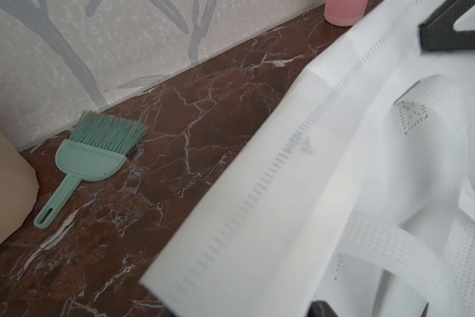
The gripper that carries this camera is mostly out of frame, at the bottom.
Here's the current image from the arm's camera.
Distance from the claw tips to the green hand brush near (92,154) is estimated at 15.3 in.
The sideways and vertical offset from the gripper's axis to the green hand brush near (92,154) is 9.6 in left and 2.3 in down.
